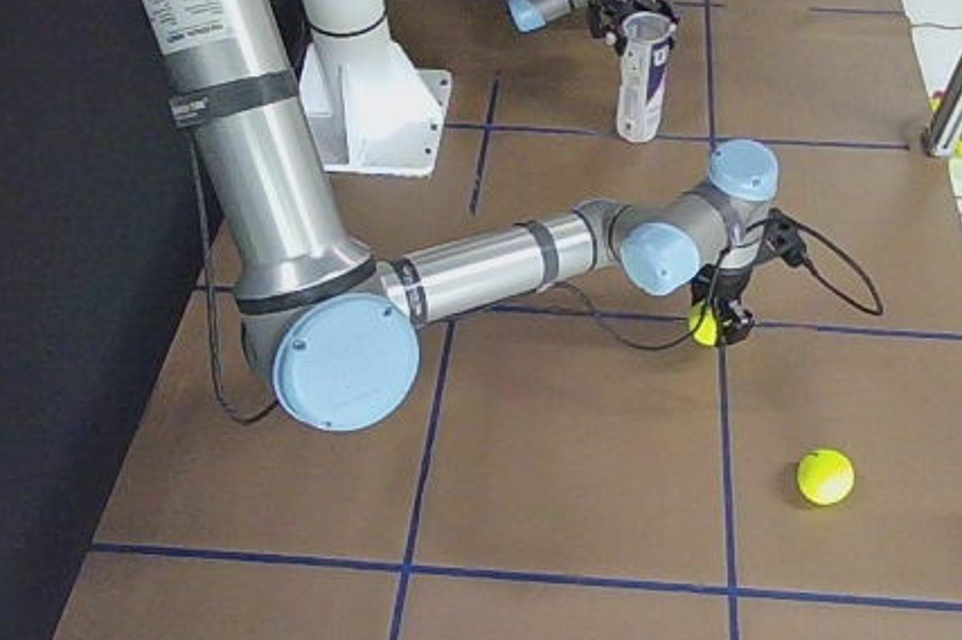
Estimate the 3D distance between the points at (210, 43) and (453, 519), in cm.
65.4
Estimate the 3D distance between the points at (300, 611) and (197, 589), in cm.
13.3
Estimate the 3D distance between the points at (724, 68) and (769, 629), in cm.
103.8
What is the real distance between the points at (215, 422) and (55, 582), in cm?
29.4
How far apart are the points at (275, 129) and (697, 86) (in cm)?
108.8
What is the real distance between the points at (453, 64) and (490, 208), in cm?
38.1
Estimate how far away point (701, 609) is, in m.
0.992
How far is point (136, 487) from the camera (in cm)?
108.3
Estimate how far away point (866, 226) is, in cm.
134.5
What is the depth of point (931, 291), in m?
1.269
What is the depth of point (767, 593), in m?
1.004
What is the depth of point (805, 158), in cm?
144.2
